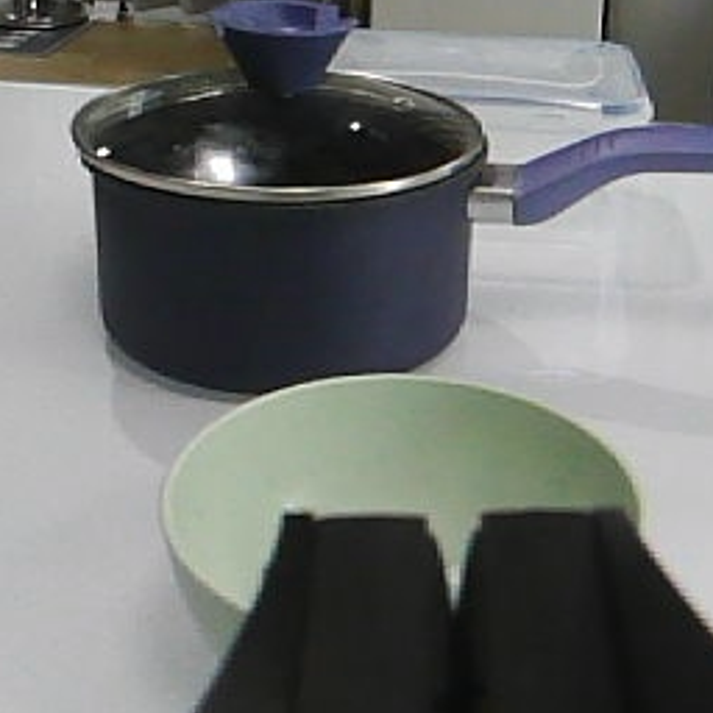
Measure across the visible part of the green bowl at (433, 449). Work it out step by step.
Physical span ≈ 13.2 cm
Opposite edges: (169, 536), (591, 434)
Apparent span = sqrt((591 - 169)^2 + (536 - 434)^2) = 434 px
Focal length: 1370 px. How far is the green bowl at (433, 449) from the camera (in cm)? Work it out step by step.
Depth = focal length * physical span / apparent span = 1370 * 13.2 / 434 = 41.7 cm
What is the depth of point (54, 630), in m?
0.416
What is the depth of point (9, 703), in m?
0.387
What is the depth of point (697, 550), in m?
0.470
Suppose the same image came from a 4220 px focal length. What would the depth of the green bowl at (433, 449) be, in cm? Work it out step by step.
Depth = focal length * physical span / apparent span = 4220 * 13.2 / 434 = 128.4 cm
